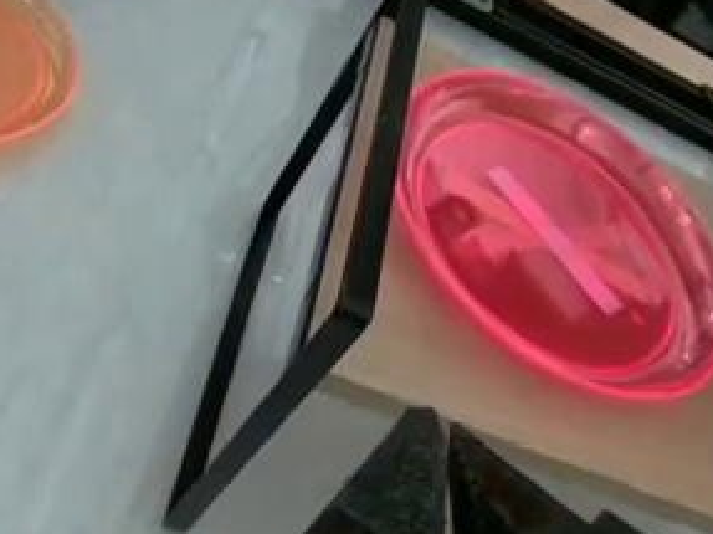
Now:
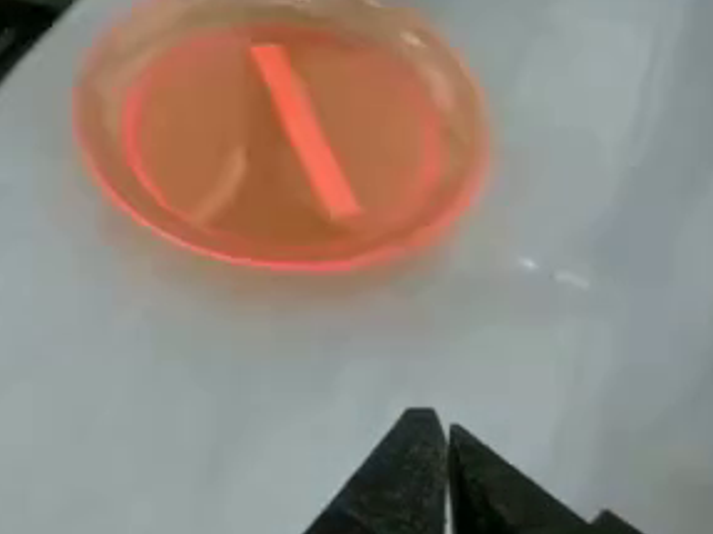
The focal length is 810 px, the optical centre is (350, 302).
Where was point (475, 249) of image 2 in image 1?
[62, 146]
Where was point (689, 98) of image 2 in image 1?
[234, 67]
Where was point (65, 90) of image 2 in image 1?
out of view
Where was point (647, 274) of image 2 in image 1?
[183, 173]
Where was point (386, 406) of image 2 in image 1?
out of view
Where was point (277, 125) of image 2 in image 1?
out of view
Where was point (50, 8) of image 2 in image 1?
out of view
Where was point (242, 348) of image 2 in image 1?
out of view
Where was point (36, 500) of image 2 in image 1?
out of view
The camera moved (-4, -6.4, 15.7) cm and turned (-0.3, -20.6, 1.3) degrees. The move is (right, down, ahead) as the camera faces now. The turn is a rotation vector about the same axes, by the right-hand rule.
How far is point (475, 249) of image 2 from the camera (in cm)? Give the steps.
Match in image 1: (62, 146)
Lens distortion: small
Corrected for the turn = (62, 146) rotated by (0.3, 20.6, -1.3) degrees = (361, 154)
Parallax in x = 361 - 475 = -114 px
Pixels from centre = 361 - 350 = 11 px
Depth = (focal length · move right - pixels from centre · move ahead) / parallax = (810 · (-4) - 11 · 15.7) / (-114) = (-3240 - 172.7) / (-114) = -3412.7 / (-114) = 29.9 cm
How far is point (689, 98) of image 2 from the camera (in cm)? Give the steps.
Match in image 1: (234, 67)
Lens distortion: small
Corrected for the turn = (234, 67) rotated by (0.3, 20.6, -1.3) degrees = (523, 59)
Parallax in x = 523 - 689 = -166 px
Pixels from centre = 523 - 350 = 173 px
Depth = (focal length · move right - pixels from centre · move ahead) / parallax = (810 · (-4) - 173 · 15.7) / (-166) = (-3240 - 2716.1) / (-166) = -5956.1 / (-166) = 35.9 cm
